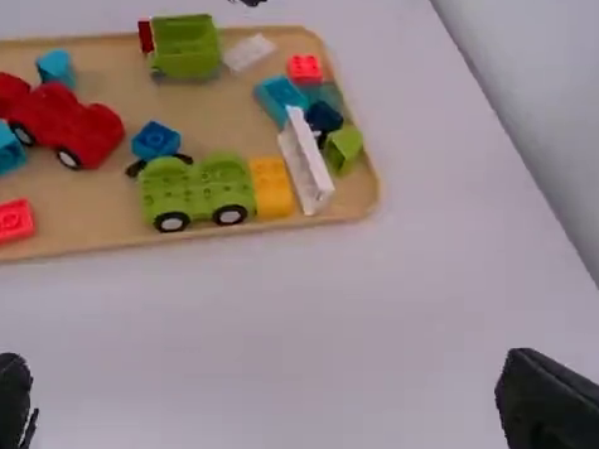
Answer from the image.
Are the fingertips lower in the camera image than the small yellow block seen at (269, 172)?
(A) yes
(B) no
A
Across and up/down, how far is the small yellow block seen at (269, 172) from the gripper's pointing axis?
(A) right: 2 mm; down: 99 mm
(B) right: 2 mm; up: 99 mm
A
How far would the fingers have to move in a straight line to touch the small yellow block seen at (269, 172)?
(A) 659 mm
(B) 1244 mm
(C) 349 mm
C
